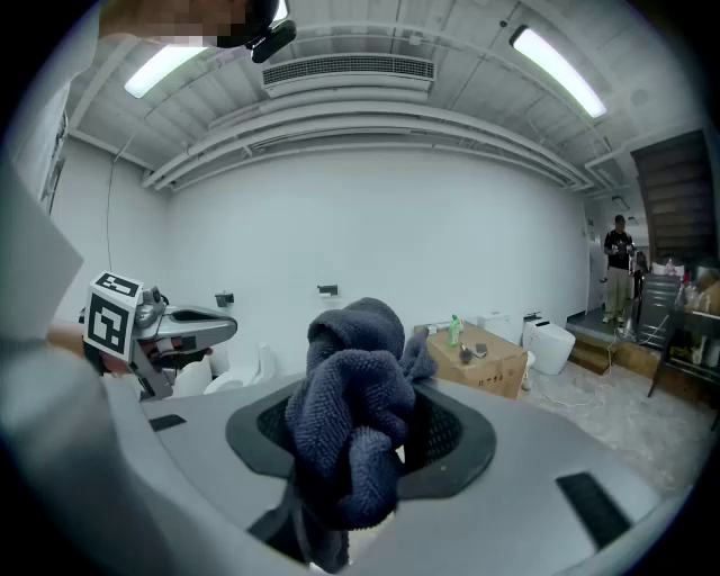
How much distance separates the camera from the point at 264,168 (feet)? Leave out the unit.
4.8
How much distance separates the camera from the point at 361,172 (feet)? Leave out the unit.
4.8
How much distance separates the camera from the point at 408,323 (feet)? Leave out the unit.
5.2
How much distance separates the camera from the point at 448,149 (feet)? Leave out the unit.
4.4
